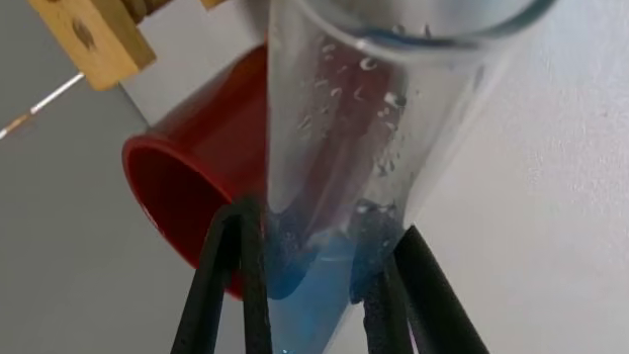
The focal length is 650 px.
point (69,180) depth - 39.8 centimeters
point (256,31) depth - 29.6 centimeters
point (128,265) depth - 42.2 centimeters
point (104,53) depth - 20.2 centimeters
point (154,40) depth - 35.7 centimeters
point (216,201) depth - 28.2 centimeters
